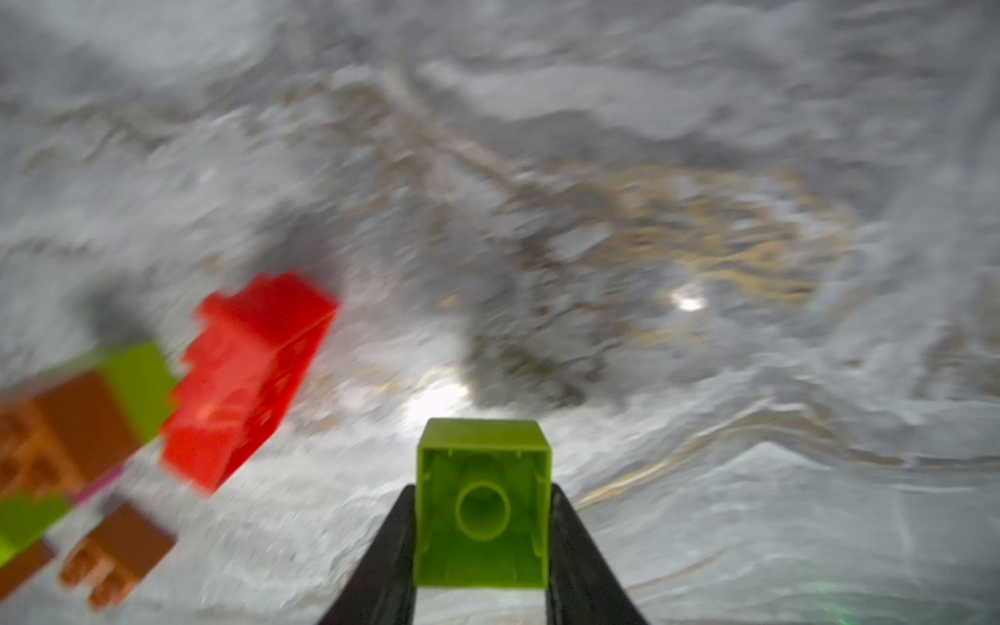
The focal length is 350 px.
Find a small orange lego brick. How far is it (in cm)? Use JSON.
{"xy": [126, 545], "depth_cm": 16.6}
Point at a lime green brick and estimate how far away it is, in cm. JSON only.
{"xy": [484, 461], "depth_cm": 8.8}
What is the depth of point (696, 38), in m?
0.08
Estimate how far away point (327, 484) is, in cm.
14.5
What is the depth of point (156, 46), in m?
0.10
